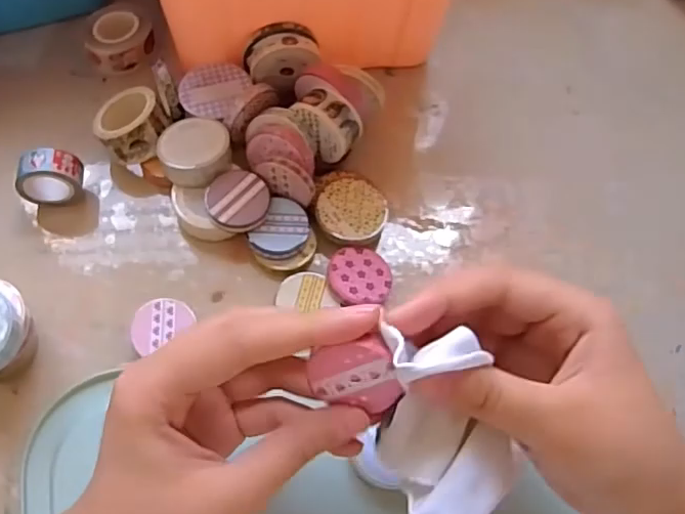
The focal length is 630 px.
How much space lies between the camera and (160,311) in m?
0.319

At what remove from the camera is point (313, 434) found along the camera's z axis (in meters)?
0.221

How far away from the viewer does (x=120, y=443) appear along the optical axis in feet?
0.679

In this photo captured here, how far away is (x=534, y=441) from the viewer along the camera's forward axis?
0.689ft

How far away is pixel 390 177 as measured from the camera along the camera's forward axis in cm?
38.3

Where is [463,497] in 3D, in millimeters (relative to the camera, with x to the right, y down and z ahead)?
(45, 85, 212)

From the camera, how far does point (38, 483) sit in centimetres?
27.7

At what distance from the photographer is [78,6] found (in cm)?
39.8

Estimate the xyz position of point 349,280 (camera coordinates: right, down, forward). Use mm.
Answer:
(4, 12, 334)

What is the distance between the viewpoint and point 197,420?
0.237 m

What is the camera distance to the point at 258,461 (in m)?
0.211

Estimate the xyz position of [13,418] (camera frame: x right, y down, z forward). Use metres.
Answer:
(-0.170, 0.085, 0.289)
